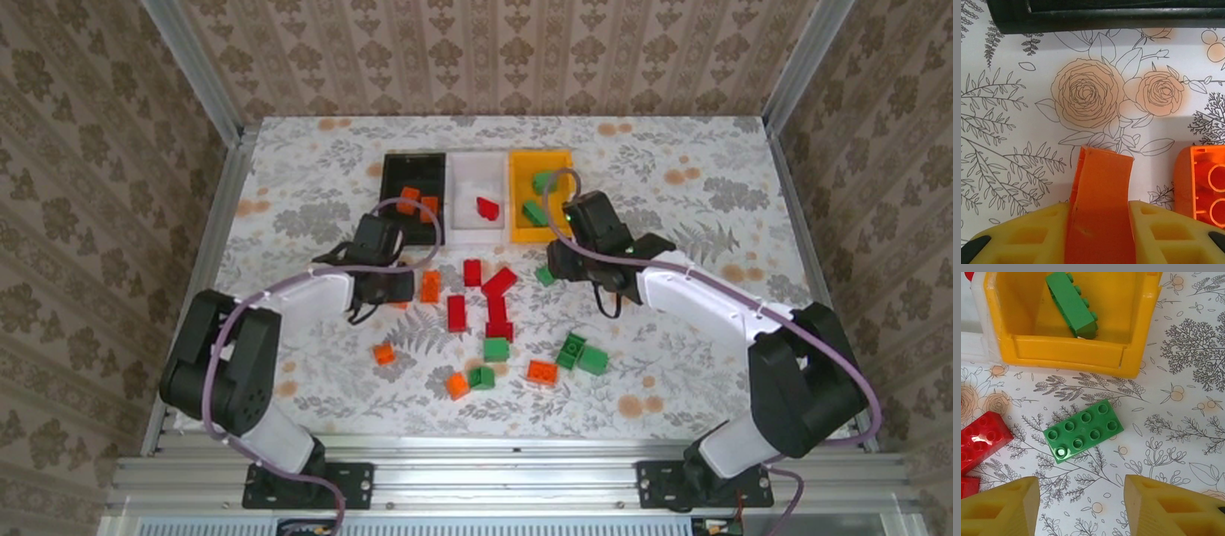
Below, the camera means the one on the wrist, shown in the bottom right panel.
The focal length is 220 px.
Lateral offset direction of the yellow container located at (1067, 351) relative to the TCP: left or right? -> left
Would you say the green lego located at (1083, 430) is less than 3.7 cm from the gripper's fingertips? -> no
